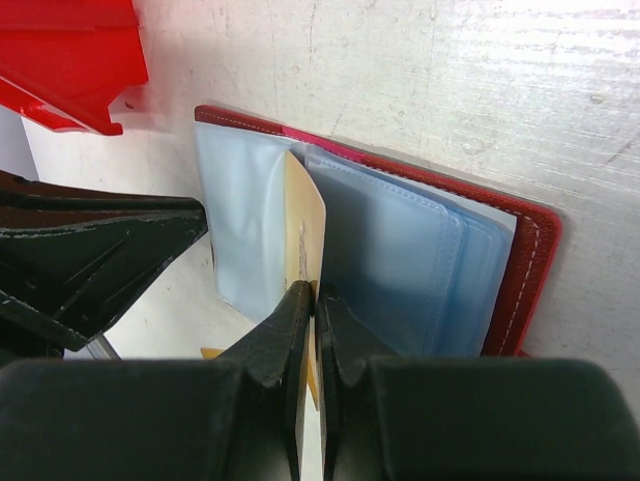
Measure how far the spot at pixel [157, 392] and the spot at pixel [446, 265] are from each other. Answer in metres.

0.094

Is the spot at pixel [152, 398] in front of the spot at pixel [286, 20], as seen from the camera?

yes

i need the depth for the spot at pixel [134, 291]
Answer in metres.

0.202

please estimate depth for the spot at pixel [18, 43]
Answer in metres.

0.177

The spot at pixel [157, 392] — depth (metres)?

0.032

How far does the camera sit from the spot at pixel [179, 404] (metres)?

0.031

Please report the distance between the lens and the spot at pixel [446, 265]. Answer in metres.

0.112

